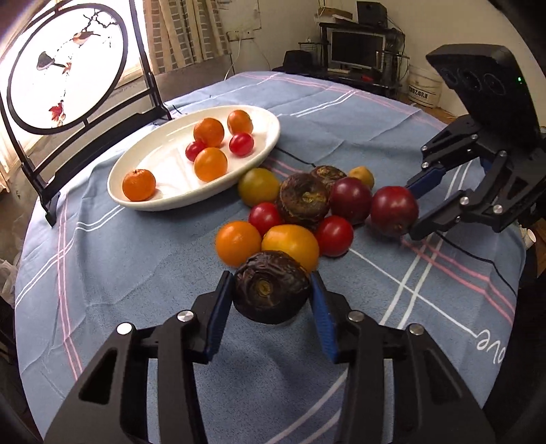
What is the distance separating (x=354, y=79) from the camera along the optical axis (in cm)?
84.0

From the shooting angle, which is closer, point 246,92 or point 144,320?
point 144,320

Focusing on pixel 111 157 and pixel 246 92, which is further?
pixel 246 92

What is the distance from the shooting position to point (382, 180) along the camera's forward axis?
21.1 centimetres

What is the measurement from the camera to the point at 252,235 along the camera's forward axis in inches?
5.89

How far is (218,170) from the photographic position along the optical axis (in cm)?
21.1

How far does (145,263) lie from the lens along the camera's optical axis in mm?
168

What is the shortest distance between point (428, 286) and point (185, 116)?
0.43 metres

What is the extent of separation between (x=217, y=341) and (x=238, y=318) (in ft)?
0.19

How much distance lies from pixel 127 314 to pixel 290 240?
147 mm

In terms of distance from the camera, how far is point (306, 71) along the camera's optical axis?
40.15 inches

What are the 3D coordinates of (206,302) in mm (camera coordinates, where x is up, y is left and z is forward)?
(-36, 29, 89)

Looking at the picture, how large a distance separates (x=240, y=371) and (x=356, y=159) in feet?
0.83

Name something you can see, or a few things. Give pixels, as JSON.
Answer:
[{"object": "dark brown ridged water chestnut", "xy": [271, 287]}]

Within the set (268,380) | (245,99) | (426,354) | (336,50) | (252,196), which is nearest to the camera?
(426,354)

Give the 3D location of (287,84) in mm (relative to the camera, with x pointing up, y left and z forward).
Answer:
(394, -51, 497)

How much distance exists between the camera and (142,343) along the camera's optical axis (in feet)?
0.20

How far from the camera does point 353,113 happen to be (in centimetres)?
34.2
